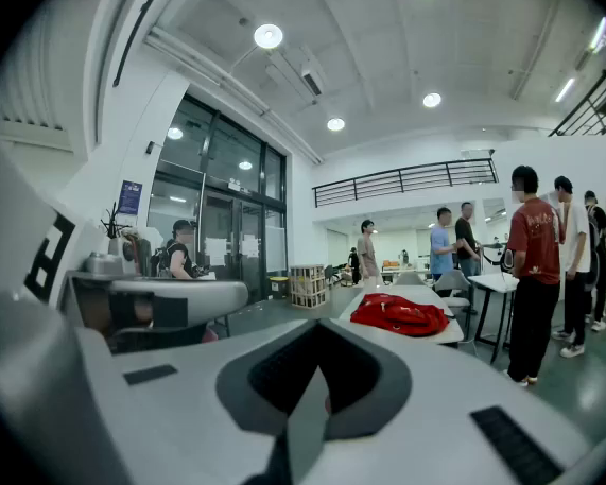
estimated depth of point 379,200 = 4.3 m.
est. distance the red bag at 401,315 to point 265,209 = 4.0 m.
the red bag at 401,315 depth value = 0.6 m.
